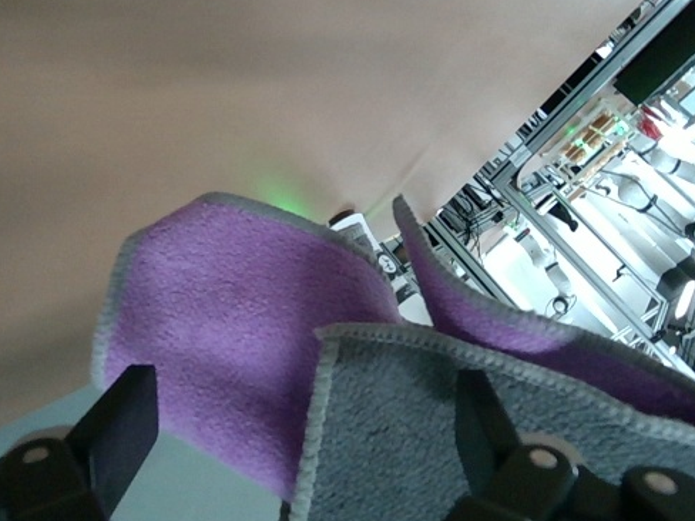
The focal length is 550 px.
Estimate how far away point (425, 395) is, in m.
0.16
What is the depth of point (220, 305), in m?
0.18
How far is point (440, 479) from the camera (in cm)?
16.3
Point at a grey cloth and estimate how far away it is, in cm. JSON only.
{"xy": [380, 466], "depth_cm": 16.3}
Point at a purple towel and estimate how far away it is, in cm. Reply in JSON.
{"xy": [225, 288], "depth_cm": 18.6}
